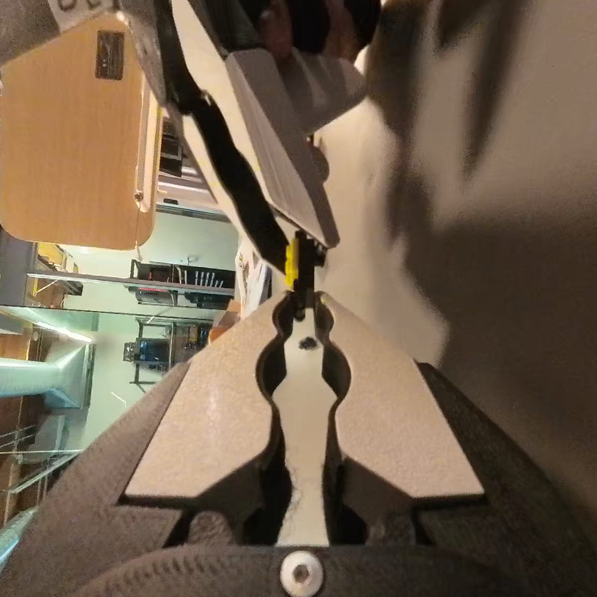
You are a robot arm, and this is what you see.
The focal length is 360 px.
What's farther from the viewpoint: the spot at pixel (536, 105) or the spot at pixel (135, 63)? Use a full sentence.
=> Of the spot at pixel (536, 105) and the spot at pixel (135, 63), the one farther from the camera is the spot at pixel (135, 63).
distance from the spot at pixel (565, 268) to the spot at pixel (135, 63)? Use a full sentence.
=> The distance from the spot at pixel (565, 268) to the spot at pixel (135, 63) is 0.670 m.
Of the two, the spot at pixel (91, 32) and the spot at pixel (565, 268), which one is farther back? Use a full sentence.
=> Looking at the spot at pixel (91, 32) and the spot at pixel (565, 268), the one further back is the spot at pixel (91, 32).
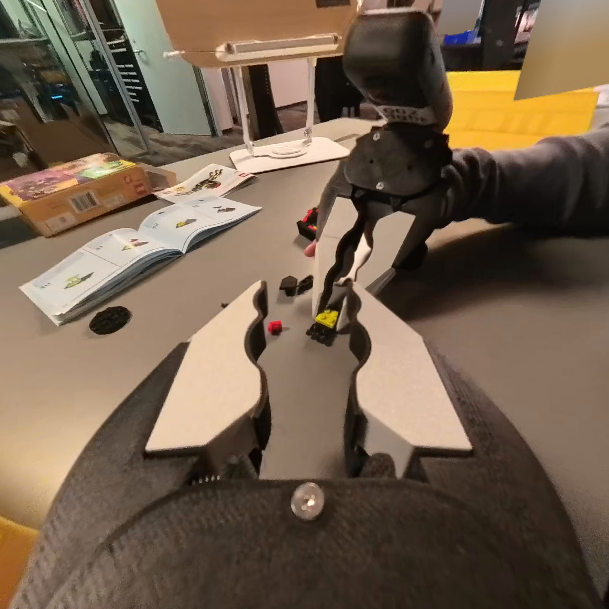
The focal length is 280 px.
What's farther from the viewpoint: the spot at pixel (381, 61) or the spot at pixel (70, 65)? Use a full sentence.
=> Of the spot at pixel (381, 61) and the spot at pixel (70, 65), the one farther from the camera is the spot at pixel (70, 65).
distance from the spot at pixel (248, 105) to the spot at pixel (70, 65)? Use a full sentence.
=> The distance from the spot at pixel (248, 105) to the spot at pixel (70, 65) is 3.597 m.
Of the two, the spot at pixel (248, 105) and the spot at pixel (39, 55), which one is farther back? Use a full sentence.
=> Looking at the spot at pixel (248, 105) and the spot at pixel (39, 55), the one further back is the spot at pixel (39, 55).
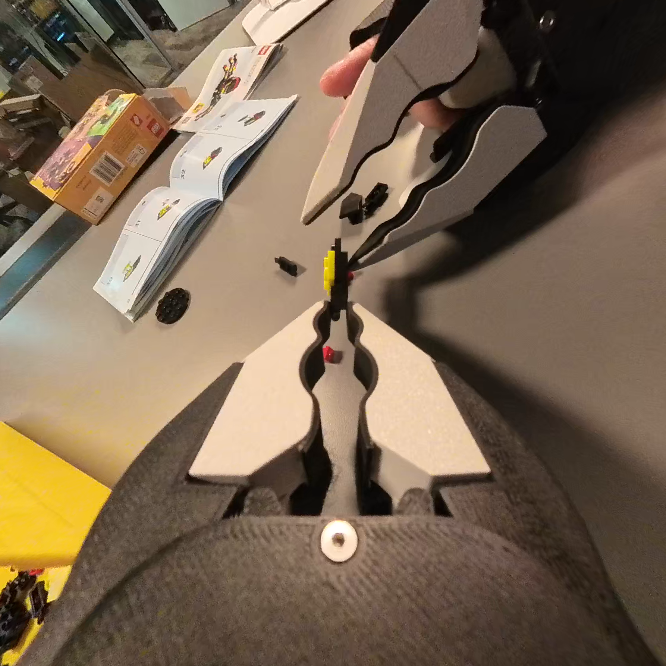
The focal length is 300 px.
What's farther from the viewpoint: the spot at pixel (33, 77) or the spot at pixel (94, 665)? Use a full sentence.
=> Of the spot at pixel (33, 77) and the spot at pixel (94, 665), the one farther from the camera is the spot at pixel (33, 77).
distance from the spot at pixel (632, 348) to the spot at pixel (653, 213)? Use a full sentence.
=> The distance from the spot at pixel (632, 348) to the spot at pixel (653, 213) is 0.067 m.
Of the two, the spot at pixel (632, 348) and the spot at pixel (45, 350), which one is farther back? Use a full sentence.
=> Looking at the spot at pixel (632, 348) and the spot at pixel (45, 350), the one further back is the spot at pixel (45, 350).
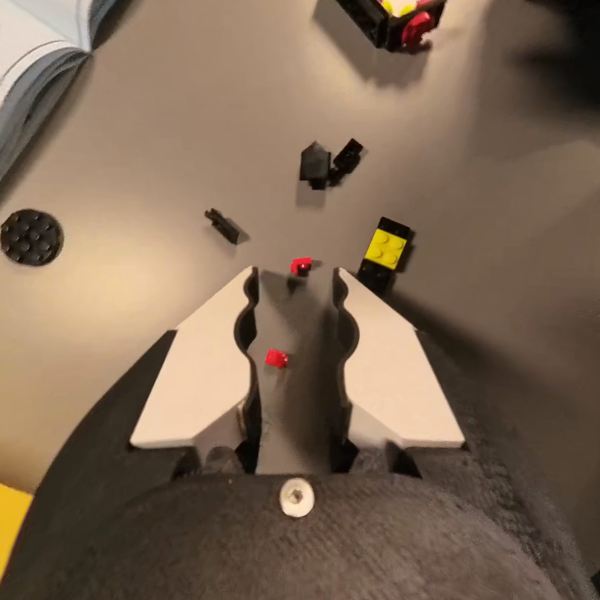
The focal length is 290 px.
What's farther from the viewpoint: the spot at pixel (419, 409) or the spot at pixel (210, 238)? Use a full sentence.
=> Of the spot at pixel (419, 409) and the spot at pixel (210, 238), the one farther from the camera is the spot at pixel (210, 238).
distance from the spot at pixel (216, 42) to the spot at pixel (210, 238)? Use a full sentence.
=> The distance from the spot at pixel (216, 42) to the spot at pixel (210, 238) is 0.112 m.
